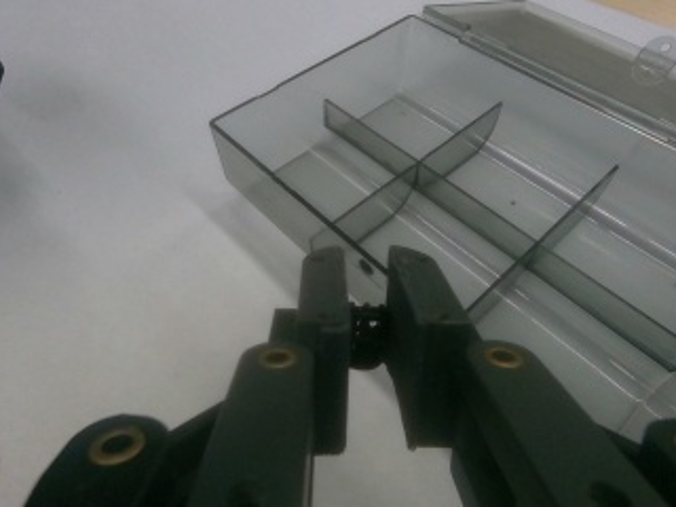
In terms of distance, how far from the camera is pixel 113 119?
255mm

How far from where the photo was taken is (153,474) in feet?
0.17

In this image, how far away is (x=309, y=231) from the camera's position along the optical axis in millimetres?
169

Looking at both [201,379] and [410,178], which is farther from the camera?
[410,178]

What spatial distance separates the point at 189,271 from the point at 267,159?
6.5 centimetres

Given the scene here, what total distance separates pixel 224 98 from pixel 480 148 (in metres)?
0.15

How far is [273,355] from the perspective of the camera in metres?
0.07

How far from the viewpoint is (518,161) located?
0.23 metres

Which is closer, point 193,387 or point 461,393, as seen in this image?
point 461,393

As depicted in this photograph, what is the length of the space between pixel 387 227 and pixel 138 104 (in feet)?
0.55

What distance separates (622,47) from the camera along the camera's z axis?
0.959ft

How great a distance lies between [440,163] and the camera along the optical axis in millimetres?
210

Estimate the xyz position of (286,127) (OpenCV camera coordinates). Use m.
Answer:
(-0.024, -0.059, 0.215)

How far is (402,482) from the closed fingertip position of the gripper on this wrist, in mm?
80

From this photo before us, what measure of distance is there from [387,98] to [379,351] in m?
0.20

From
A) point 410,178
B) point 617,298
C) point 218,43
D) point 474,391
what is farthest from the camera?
point 218,43

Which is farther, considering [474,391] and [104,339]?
[104,339]

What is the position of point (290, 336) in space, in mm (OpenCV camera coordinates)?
(-8, 14, 78)

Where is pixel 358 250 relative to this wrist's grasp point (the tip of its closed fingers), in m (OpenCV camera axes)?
(0.001, -0.007, 0.034)

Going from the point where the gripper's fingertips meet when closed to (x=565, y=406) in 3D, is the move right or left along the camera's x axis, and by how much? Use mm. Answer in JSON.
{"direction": "right", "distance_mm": 23}

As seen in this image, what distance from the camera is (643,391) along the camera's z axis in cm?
16.4

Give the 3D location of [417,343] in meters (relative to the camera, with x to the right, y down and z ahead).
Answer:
(0.013, 0.014, 0.073)

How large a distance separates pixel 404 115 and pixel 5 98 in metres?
0.24

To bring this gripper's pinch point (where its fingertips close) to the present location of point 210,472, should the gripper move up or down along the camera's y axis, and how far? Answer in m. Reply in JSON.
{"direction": "down", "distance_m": 0.016}

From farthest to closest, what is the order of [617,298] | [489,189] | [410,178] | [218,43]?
[218,43] > [489,189] > [410,178] > [617,298]

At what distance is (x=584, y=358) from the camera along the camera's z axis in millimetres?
172

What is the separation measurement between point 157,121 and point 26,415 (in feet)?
0.53
